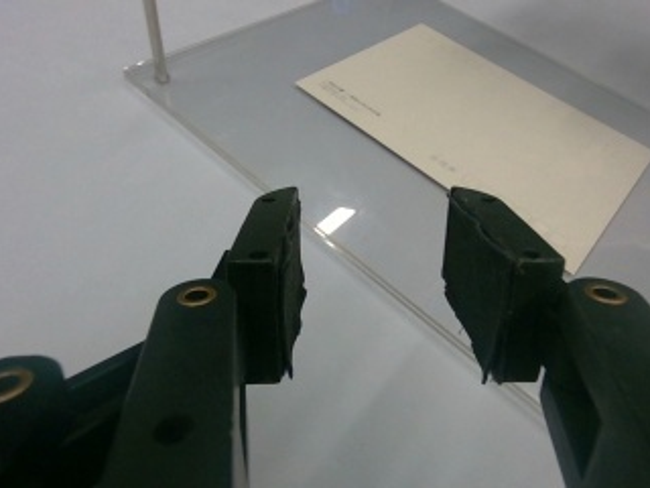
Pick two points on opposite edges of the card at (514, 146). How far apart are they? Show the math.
Actual span ≈ 18.5 cm
Opposite edges: (368, 49), (613, 212)
Span in pixels = √((613 − 368)² + (212 − 49)²) = 294 px
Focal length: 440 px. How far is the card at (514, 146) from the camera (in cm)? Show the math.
Depth = focal length × actual span ÷ span in pixels = 440 × 18.5 ÷ 294 = 27.7 cm
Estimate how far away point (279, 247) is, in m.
0.09
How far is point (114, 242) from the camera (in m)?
0.18
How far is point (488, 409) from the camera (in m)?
0.16
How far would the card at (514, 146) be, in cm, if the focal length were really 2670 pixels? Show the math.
Depth = focal length × actual span ÷ span in pixels = 2670 × 18.5 ÷ 294 = 168.0 cm
